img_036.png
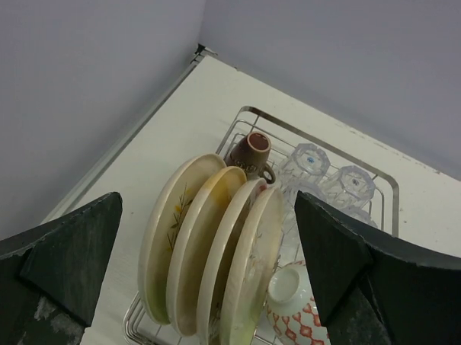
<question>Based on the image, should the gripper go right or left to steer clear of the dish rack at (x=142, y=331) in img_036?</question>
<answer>right</answer>
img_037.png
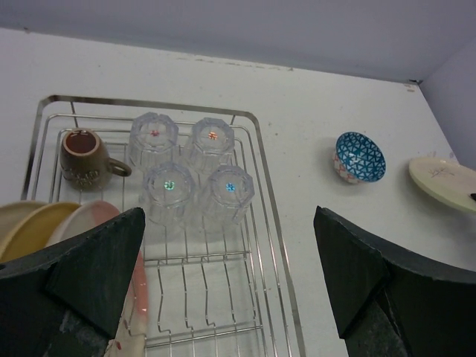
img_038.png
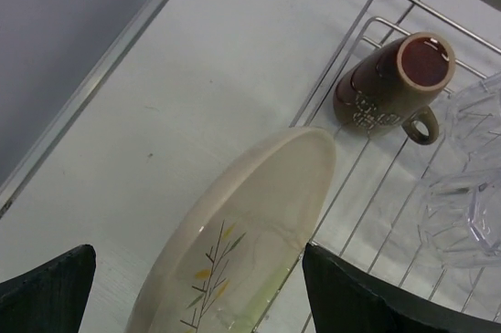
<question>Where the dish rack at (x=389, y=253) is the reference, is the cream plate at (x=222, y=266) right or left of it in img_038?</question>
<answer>left</answer>
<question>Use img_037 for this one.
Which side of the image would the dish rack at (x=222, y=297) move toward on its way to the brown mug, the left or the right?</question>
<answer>left</answer>
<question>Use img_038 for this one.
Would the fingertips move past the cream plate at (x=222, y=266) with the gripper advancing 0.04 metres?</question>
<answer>yes</answer>
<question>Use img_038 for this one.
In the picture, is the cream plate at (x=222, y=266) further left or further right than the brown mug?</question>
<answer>left</answer>
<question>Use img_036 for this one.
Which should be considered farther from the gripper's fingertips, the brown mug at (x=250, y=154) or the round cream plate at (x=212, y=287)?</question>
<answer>brown mug</answer>
